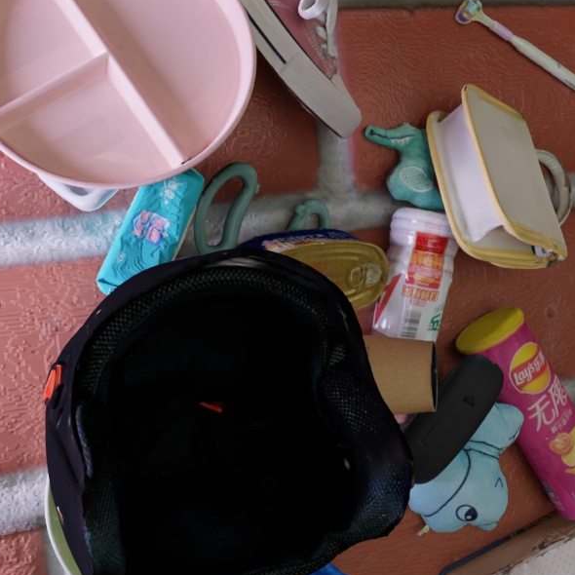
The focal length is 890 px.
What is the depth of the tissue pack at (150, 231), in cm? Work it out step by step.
Opposite edges: (197, 170), (103, 293)
Real size ~ 12.8 cm
Size in pixels = sqrt((197 - 103)**2 + (293 - 170)**2) = 155 px
Distance from the camera = focal length * real size / size in pixels = 890 * 12.8 / 155 = 73.5 cm
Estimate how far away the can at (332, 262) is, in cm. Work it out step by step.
Opposite edges: (251, 239), (371, 307)
Real size ~ 12.2 cm
Size in pixels = sqrt((371 - 251)**2 + (307 - 239)**2) = 138 px
Distance from the camera = focal length * real size / size in pixels = 890 * 12.2 / 138 = 78.7 cm
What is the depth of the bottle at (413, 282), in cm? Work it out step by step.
Opposite edges: (429, 210), (404, 338)
Real size ~ 12.2 cm
Size in pixels = sqrt((429 - 404)**2 + (338 - 210)**2) = 130 px
Distance from the camera = focal length * real size / size in pixels = 890 * 12.2 / 130 = 83.5 cm
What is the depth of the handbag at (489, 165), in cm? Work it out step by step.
Opposite edges: (471, 83), (528, 269)
Real size ~ 18.5 cm
Size in pixels = sqrt((528 - 471)**2 + (269 - 83)**2) = 195 px
Distance from the camera = focal length * real size / size in pixels = 890 * 18.5 / 195 = 84.4 cm
